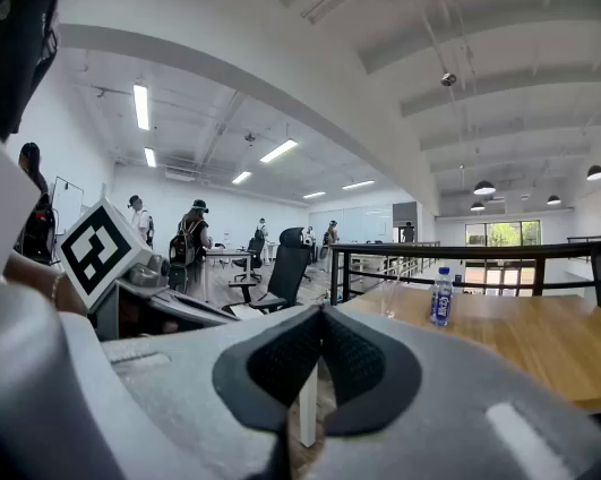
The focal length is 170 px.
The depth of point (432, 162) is 4.45 metres.
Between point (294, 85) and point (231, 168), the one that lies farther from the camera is point (231, 168).
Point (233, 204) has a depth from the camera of 6.63 metres.
